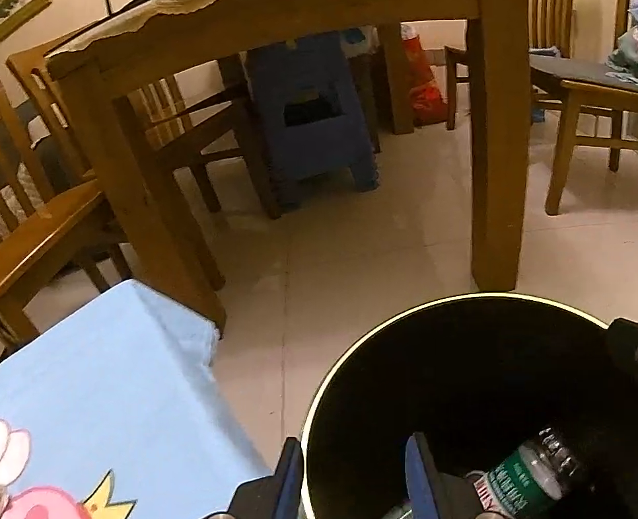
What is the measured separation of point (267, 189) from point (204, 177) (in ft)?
1.040

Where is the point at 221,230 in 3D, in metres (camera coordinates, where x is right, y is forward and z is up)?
(-0.356, 1.465, 0.115)

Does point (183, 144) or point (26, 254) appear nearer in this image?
point (26, 254)

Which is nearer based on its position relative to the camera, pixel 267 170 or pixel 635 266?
pixel 635 266

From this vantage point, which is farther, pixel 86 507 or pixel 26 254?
pixel 26 254

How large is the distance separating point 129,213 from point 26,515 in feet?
2.171

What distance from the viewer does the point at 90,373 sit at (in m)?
0.273

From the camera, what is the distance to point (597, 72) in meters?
0.962

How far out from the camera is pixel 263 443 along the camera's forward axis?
714 mm

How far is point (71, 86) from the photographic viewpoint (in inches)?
23.55

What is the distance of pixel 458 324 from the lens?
29.4 cm

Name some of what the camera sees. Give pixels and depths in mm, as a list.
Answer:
- blue stool (310, 116): 1337 mm
- plastic bottle (531, 473): 258 mm
- blue Peppa Pig tablecloth (99, 394): 253 mm
- wooden dining table (492, 156): 697 mm

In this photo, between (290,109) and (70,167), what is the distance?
740 millimetres

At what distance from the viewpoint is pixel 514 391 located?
30.3 centimetres

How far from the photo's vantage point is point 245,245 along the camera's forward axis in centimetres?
132.8

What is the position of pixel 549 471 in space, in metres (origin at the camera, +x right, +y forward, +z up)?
(0.185, 0.251, -0.160)

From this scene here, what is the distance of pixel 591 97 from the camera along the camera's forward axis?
855mm

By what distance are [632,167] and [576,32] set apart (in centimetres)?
73.6
